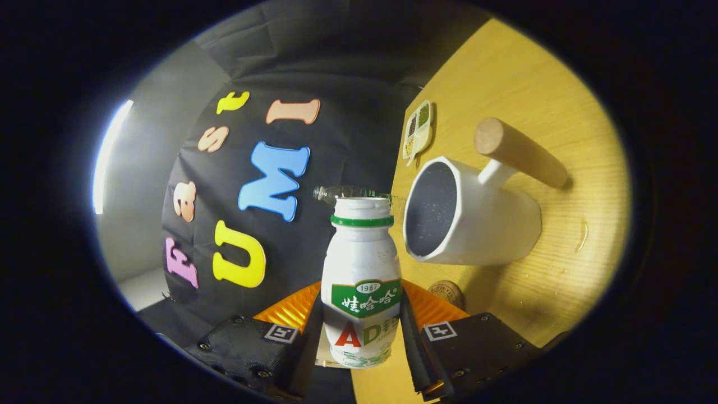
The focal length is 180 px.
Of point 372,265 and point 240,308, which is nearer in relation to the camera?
point 372,265

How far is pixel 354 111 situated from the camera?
80.0 centimetres

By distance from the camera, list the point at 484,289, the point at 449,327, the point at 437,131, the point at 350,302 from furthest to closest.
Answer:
the point at 437,131
the point at 484,289
the point at 350,302
the point at 449,327

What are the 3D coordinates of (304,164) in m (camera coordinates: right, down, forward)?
(-0.267, -0.229, 0.765)

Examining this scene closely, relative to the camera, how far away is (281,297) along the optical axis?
69.9 cm

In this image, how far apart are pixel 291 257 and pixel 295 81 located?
110.6 cm

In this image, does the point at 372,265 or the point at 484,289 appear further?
the point at 484,289

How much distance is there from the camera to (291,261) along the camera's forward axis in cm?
72.6

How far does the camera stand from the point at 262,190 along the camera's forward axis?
2.418 ft

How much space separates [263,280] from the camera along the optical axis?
69.8 centimetres

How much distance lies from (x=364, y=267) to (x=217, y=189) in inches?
38.19

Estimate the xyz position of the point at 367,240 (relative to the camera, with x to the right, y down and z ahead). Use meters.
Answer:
(0.002, 0.020, 0.102)

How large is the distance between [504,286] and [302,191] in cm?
77.3

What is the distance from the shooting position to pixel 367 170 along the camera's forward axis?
79.1 centimetres

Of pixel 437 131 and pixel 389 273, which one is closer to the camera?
pixel 389 273

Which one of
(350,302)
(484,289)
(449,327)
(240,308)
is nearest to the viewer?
(449,327)

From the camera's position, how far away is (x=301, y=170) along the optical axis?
76.2 centimetres

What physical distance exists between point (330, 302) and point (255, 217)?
0.781m

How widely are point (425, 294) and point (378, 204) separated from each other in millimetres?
77

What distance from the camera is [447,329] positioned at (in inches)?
2.32

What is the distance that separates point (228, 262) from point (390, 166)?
94.5 centimetres

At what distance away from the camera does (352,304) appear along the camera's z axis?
0.093 m

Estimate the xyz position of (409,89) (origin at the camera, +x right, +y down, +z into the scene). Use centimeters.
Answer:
(25.1, -76.8, 79.8)
